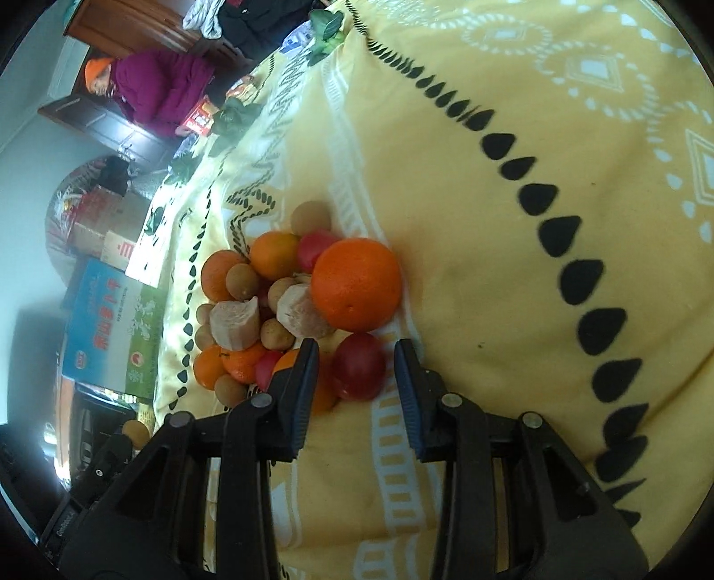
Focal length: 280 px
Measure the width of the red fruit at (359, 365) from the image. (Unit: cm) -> Roughly 2.5 centimetres
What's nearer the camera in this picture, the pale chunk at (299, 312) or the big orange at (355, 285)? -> The big orange
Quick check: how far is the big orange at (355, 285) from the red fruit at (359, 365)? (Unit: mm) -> Roughly 33 millimetres
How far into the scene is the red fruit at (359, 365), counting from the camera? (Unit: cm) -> Roughly 10.8 centimetres
